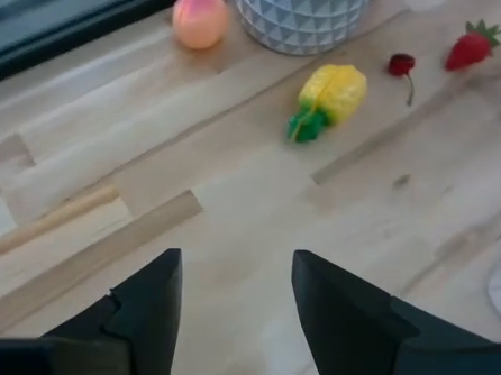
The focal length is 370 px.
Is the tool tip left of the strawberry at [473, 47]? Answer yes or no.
yes
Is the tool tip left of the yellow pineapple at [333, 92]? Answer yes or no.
yes
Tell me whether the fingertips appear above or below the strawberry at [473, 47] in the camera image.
below
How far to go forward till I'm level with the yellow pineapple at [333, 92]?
8.6 inches
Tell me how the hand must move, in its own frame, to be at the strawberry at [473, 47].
9.6 inches right, 3.0 inches up and 10.9 inches forward
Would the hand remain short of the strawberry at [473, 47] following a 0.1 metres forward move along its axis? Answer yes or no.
yes
